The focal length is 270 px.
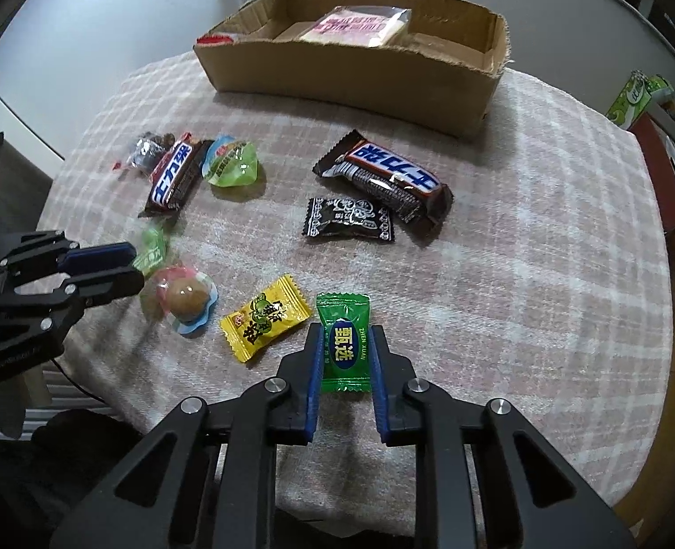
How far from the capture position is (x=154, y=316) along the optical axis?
15.4 centimetres

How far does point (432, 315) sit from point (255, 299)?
0.310 feet

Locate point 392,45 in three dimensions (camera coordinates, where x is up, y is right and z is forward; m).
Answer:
(0.189, 0.045, 0.165)

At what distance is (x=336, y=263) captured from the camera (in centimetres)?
15.0

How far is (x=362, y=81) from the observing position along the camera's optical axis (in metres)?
0.151

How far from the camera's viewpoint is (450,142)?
0.167 m

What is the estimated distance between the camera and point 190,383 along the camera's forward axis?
0.460 feet

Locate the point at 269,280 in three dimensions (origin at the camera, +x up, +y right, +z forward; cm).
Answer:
(-0.4, -3.9, 15.2)

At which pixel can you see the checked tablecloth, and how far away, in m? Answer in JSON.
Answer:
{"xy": [518, 248], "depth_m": 0.141}

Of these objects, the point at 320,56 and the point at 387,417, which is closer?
the point at 387,417

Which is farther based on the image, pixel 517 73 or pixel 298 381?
pixel 517 73

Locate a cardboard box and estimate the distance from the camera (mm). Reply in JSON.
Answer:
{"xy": [353, 77], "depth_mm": 150}

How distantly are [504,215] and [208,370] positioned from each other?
0.205m

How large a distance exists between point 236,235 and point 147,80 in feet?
1.195

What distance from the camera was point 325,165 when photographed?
164 millimetres

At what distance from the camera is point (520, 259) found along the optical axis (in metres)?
0.139

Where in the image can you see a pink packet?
(356, 24)

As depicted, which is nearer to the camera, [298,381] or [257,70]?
[298,381]

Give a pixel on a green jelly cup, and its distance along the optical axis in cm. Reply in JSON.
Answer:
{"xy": [229, 159], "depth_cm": 16.1}

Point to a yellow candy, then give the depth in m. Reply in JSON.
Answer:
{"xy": [265, 322], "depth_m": 0.137}

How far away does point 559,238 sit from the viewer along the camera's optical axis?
0.456 feet

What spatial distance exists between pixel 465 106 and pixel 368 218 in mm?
99

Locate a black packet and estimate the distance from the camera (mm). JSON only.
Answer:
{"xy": [348, 217], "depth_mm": 149}
